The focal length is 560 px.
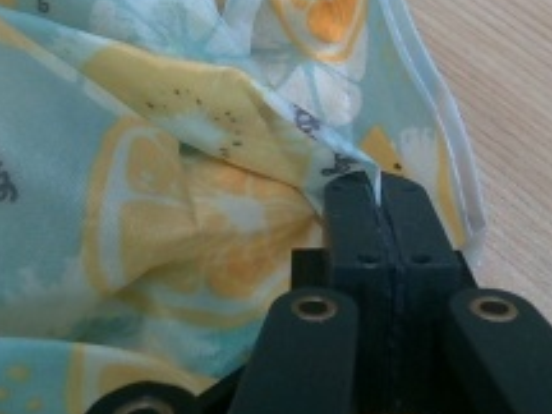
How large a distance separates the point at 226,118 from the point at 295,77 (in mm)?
20

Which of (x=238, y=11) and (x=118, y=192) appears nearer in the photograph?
(x=118, y=192)

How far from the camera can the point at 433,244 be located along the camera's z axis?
81 mm

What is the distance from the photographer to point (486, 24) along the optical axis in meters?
0.13

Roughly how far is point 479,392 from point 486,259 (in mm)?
56

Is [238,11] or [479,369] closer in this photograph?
[479,369]

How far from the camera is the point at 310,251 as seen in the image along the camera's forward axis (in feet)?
0.29

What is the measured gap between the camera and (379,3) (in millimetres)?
116

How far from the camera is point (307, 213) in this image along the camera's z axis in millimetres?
103

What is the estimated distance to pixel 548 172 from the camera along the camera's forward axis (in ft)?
0.38

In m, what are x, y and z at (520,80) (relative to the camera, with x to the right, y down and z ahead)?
(0.057, -0.030, 0.125)

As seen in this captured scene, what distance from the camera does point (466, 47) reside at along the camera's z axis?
0.13 meters

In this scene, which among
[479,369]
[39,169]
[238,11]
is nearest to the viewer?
[479,369]

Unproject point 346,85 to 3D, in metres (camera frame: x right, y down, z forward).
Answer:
(0.014, -0.025, 0.112)

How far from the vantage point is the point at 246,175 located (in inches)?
4.12

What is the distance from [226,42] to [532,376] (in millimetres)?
85

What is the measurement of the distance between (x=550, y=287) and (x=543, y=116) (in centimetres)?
4.0
